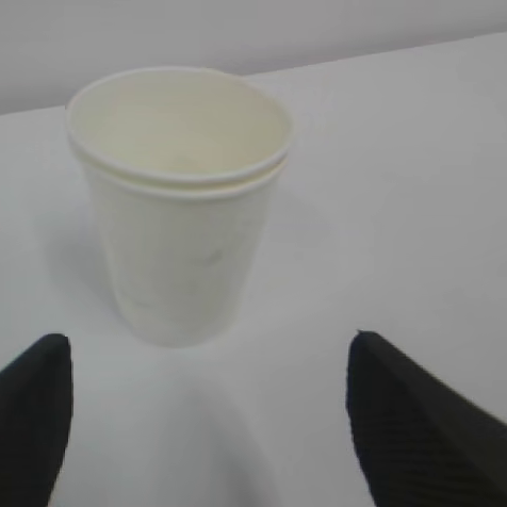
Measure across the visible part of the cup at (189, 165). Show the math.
Physical size ≈ 10.0 cm
Endpoints: (161, 68), (233, 314)
Size in pixels = √((233 − 161)² + (314 − 68)²) = 256 px
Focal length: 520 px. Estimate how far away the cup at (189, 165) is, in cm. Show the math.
Depth = focal length × physical size ÷ size in pixels = 520 × 10.0 ÷ 256 = 20.3 cm
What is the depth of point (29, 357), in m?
0.104
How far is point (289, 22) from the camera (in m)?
0.415
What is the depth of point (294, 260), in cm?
25.1
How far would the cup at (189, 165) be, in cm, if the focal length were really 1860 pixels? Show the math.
Depth = focal length × physical size ÷ size in pixels = 1860 × 10.0 ÷ 256 = 72.7 cm
